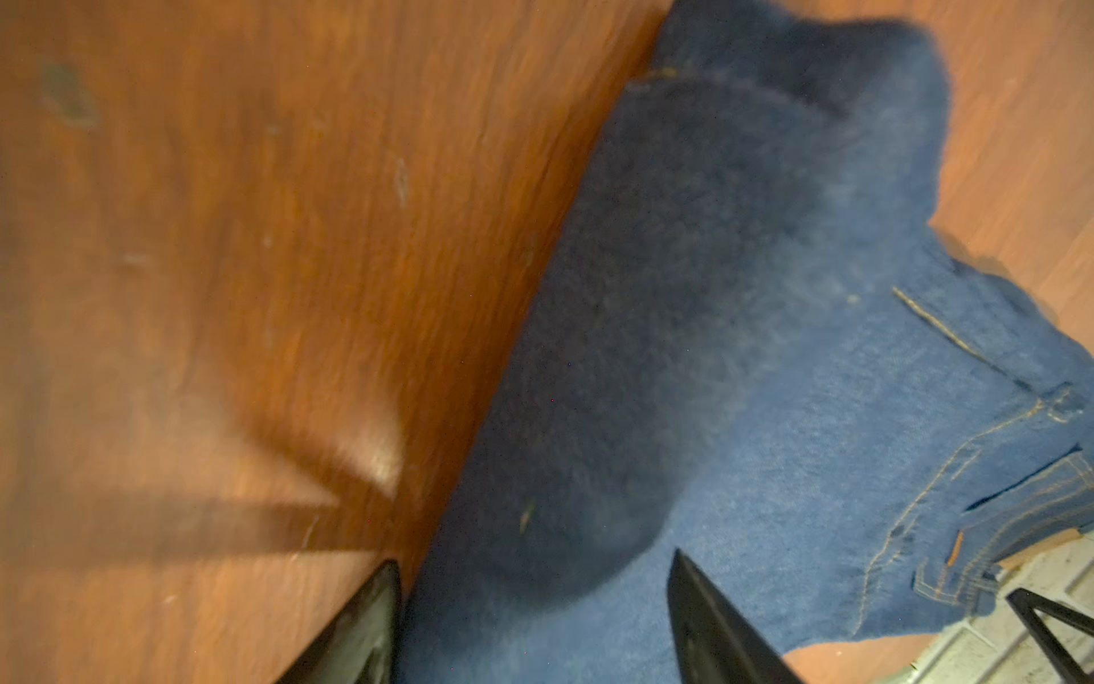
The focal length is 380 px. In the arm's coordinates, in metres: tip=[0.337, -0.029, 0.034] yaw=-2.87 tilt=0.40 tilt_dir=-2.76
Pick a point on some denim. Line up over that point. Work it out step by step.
Denim: at (822, 381)
Where the gripper would land: (503, 504)
Offset right in the image ~ 0.110 m
Offset up in the image ~ 0.024 m
Image right, in the arm's axes = (cos(yaw), sin(yaw)) = (cos(-2.87), sin(-2.87)) = (-0.963, -0.268)
Image up, in the arm's axes = (-sin(yaw), cos(yaw)) = (0.268, -0.963)
Move = offset right * image right + offset up * image up = 0.110 * (-0.963, -0.268) + 0.024 * (0.268, -0.963) = (-0.099, -0.053) m
Target = tip + move = (0.337, -0.029) + (-0.099, -0.053) = (0.238, -0.082) m
Length of the move = sqrt((-0.099)**2 + (-0.053)**2) = 0.112 m
Lined up before the move (within 0.02 m)? 0.112 >= 0.02, so no
